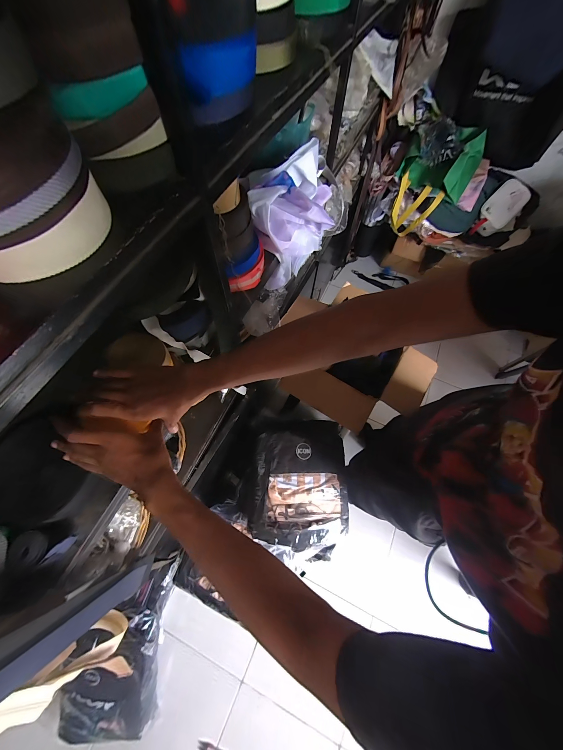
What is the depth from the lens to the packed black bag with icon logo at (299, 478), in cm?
81.0
